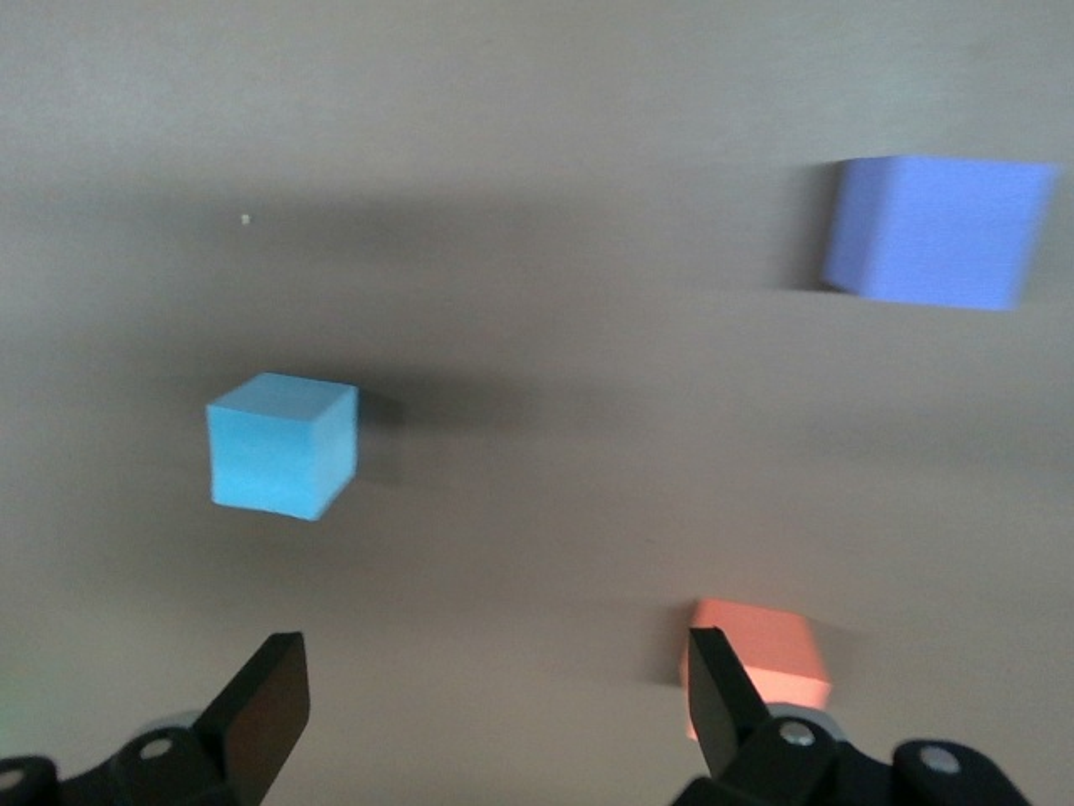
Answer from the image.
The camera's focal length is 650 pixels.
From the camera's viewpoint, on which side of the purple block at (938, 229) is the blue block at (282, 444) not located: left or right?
right
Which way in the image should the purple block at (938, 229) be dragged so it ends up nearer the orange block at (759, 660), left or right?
left
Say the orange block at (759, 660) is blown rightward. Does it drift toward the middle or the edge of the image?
the edge
